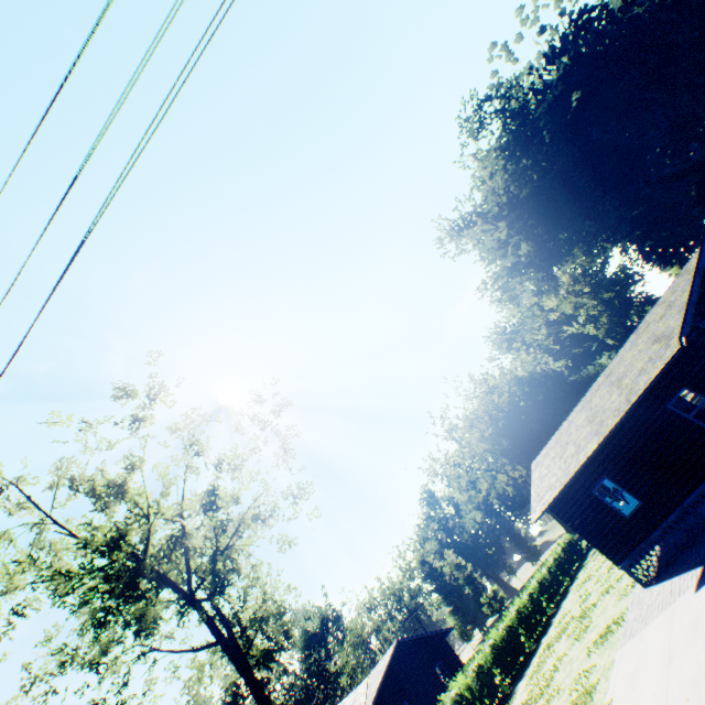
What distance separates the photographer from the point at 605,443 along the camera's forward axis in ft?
53.2

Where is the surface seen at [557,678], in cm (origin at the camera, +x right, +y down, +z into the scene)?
(938, 1486, 1609)

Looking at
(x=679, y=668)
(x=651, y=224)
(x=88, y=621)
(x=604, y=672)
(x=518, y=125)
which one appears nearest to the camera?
(x=679, y=668)

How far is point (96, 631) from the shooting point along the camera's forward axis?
17.6m

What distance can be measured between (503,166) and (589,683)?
131 feet

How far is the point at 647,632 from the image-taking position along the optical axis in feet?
38.7

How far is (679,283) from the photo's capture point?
1759 centimetres

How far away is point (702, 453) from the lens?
14.0 metres

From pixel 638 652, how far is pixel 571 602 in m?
18.7

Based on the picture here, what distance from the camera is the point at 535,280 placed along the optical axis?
3522 centimetres

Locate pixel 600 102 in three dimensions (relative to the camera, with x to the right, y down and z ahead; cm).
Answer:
(2033, -2042, 2884)

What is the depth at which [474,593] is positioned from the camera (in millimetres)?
76188

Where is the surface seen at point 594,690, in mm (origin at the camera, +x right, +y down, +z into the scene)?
(8188, 11434, 11938)

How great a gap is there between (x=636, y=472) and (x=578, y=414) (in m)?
4.92

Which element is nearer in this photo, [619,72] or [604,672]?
[604,672]

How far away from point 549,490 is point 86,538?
71.8 ft

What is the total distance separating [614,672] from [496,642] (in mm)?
17720

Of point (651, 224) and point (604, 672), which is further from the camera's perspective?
point (651, 224)

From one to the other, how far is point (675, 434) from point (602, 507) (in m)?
4.48

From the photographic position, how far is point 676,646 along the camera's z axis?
9664 mm

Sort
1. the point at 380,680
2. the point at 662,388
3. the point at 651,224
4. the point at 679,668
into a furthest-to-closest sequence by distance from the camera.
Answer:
the point at 651,224 → the point at 380,680 → the point at 662,388 → the point at 679,668

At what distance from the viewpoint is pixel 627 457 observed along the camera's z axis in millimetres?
15656
